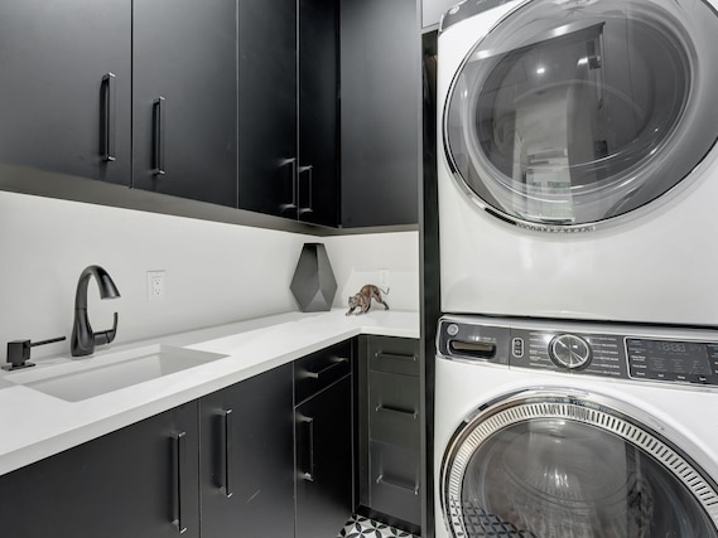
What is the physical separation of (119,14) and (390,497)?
1.88 metres

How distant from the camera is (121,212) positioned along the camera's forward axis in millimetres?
1248

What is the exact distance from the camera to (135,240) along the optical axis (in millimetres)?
1286

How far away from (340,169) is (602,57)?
1281 mm

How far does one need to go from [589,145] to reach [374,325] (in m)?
1.05

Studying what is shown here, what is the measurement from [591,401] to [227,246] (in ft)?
4.96

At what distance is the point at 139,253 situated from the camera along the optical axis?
4.27ft

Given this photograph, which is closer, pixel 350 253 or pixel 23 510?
pixel 23 510

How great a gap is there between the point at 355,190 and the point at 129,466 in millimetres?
1423

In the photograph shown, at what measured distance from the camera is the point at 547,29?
0.77 meters

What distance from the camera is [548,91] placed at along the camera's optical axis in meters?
0.77

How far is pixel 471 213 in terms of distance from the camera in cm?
87

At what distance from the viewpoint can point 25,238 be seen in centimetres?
103

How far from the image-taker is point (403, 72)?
5.40 feet

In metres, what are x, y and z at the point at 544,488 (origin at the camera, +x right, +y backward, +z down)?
(0.42, -0.75, 0.50)

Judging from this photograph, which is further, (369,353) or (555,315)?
(369,353)

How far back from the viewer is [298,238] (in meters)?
2.09

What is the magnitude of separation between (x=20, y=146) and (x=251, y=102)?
0.75 m

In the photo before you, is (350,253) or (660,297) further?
(350,253)

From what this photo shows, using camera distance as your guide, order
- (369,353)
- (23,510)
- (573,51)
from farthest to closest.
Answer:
1. (369,353)
2. (573,51)
3. (23,510)

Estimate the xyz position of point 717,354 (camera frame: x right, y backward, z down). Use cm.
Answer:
(67, -61, 16)

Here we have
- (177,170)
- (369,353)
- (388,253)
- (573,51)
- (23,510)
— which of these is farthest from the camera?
(388,253)

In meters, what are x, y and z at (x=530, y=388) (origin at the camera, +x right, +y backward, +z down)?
(0.37, -0.73, 0.26)
